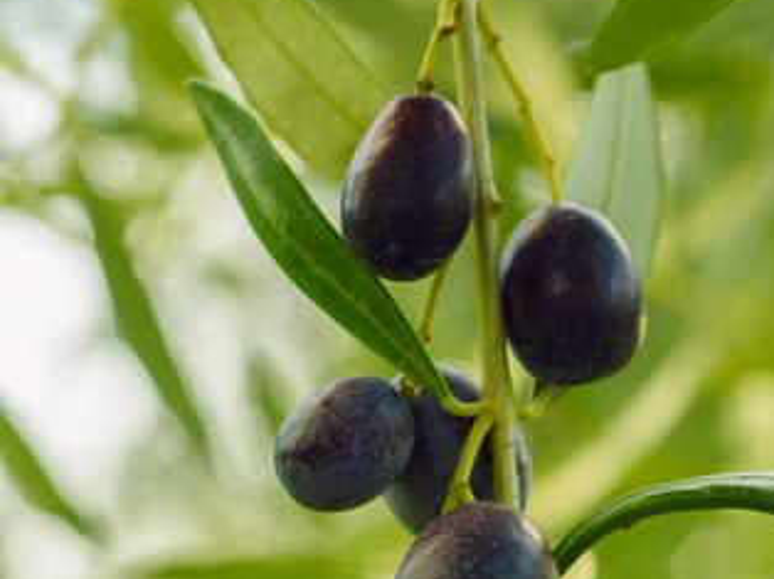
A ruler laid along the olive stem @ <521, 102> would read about 0.027 m.
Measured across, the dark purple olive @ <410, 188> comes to 0.015 m.
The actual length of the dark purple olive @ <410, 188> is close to 0.022 m.
